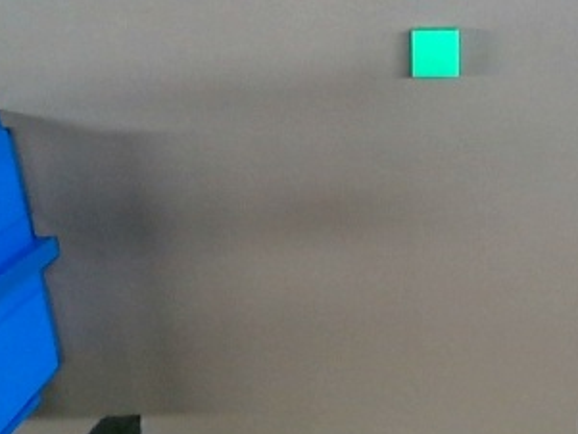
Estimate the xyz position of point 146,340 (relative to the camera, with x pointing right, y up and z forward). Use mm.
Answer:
(-123, -109, 703)

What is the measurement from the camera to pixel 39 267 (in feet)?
2.181

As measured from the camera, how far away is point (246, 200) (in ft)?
2.095

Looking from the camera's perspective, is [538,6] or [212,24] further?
[212,24]

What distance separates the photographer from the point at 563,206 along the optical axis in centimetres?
58.3

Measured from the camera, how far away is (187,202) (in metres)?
0.650

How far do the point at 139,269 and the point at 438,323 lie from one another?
0.264m

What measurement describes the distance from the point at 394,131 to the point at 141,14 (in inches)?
8.72

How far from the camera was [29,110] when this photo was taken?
0.651 m

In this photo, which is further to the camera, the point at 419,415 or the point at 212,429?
the point at 212,429

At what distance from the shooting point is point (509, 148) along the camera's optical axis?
1.892 ft

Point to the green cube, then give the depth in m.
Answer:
(434,52), 0.534 m

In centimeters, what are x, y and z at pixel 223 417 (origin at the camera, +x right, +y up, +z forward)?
(-5.6, -18.2, 71.5)

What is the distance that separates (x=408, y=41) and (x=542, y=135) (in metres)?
0.131

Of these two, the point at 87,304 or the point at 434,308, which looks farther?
the point at 87,304

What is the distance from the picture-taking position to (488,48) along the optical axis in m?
0.554

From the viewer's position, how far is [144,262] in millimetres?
677

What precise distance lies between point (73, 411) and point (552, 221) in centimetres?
47.3
